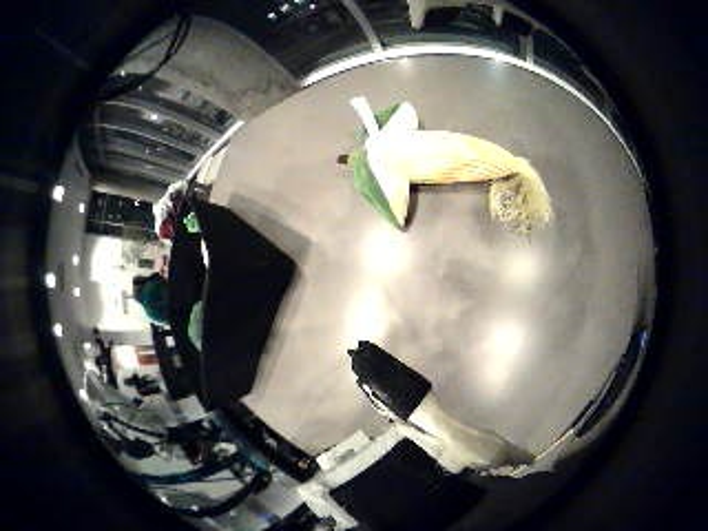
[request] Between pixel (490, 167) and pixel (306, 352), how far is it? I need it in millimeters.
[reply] About 352 millimeters.
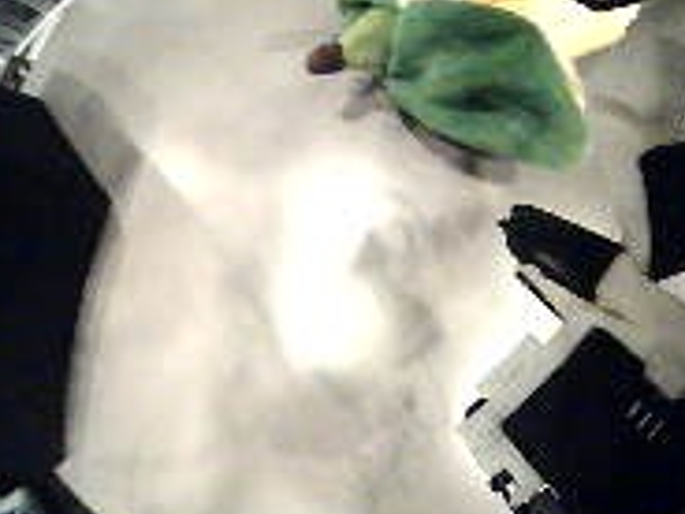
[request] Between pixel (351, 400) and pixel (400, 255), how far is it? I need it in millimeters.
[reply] About 83 millimeters.
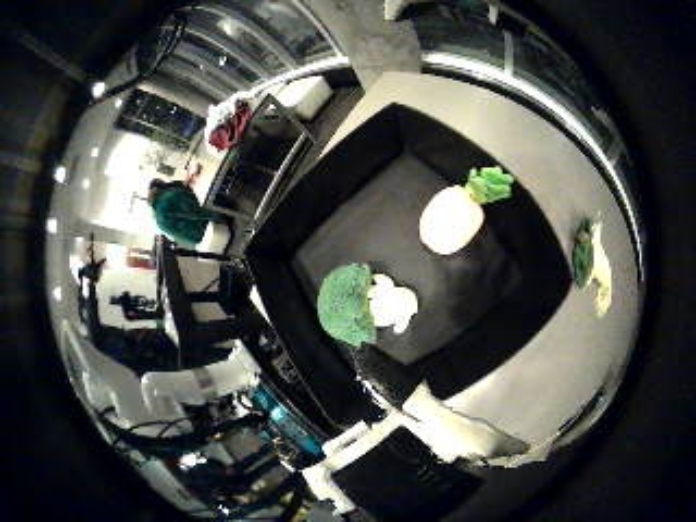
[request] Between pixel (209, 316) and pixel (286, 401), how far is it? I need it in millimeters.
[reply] About 2450 millimeters.
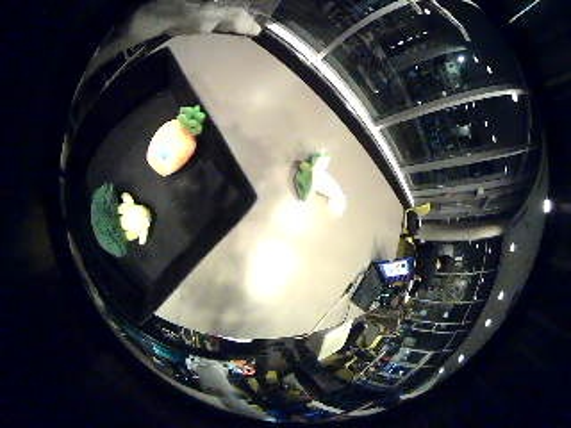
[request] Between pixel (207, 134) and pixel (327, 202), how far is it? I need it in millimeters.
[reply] About 415 millimeters.
